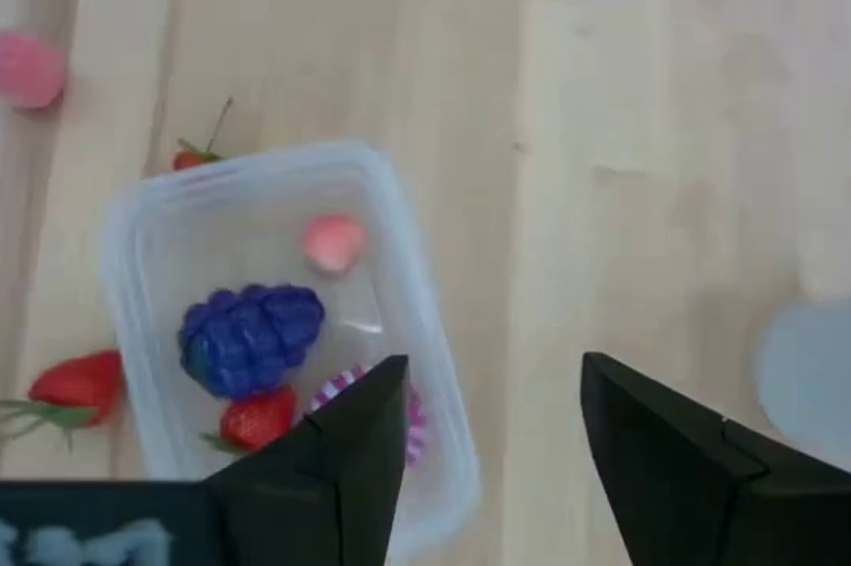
**Teleop here, how wide is the small pink fruit seen at (336, 239) so I can set the jaws?
(A) 0.03 m
(B) 0.13 m
(C) 0.08 m
(D) 0.05 m**
A

**How far off is the small pink fruit seen at (336, 239) from the strawberry seen at (75, 389)?
(A) 0.18 m
(B) 0.13 m
(C) 0.09 m
(D) 0.25 m**
B

